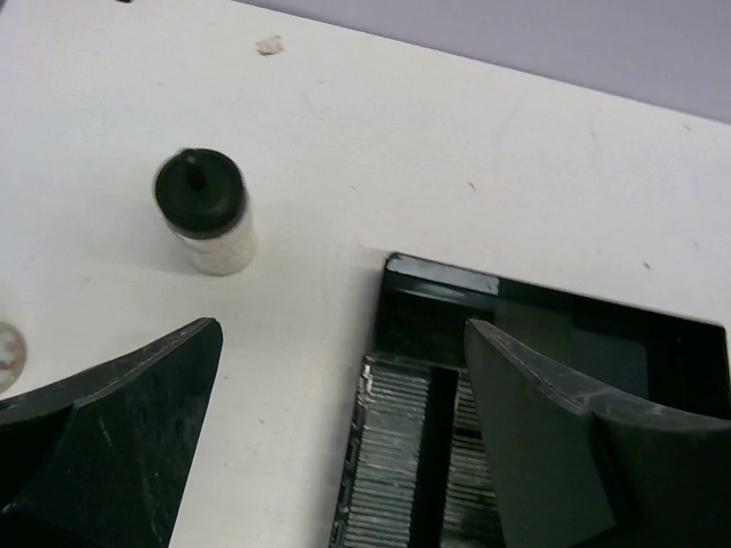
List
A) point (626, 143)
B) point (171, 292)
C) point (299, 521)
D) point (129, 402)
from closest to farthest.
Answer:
point (129, 402), point (299, 521), point (171, 292), point (626, 143)

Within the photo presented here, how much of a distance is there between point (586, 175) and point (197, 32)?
17.94 inches

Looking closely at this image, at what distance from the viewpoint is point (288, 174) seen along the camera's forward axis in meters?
0.45

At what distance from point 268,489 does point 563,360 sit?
0.29 m

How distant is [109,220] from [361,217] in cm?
23.3

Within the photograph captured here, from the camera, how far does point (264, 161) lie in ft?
1.46

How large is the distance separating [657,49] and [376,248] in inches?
14.81

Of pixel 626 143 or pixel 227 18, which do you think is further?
pixel 626 143

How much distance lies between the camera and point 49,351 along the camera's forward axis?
0.36 m

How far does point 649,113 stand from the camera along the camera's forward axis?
0.54 m

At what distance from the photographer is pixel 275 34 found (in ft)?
1.62

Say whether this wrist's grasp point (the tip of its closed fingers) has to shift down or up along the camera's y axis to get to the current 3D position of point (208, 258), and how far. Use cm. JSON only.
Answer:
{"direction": "up", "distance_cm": 3.3}

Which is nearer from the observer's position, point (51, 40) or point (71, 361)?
point (71, 361)

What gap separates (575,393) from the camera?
3.29 inches

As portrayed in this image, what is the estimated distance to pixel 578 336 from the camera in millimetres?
436

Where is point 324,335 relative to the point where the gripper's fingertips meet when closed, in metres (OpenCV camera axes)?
(-0.023, 0.034, 0.254)

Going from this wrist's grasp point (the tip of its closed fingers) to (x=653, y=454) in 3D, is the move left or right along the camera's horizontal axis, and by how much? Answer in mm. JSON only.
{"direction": "right", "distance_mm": 41}

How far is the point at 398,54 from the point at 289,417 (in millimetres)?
410

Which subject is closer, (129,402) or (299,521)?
(129,402)

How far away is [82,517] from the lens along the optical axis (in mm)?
79

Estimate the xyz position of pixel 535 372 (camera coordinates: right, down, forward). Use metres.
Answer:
(0.038, 0.020, 0.095)

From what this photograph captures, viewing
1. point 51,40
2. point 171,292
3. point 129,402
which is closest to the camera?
point 129,402

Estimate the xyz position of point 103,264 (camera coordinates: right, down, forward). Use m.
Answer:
(-0.223, -0.012, 0.392)

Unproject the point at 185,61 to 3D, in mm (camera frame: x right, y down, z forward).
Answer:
(-179, -228, 466)

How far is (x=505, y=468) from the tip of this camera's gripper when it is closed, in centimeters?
6.5

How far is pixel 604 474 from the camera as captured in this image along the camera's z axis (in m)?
0.06

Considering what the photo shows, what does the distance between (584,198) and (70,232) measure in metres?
0.52
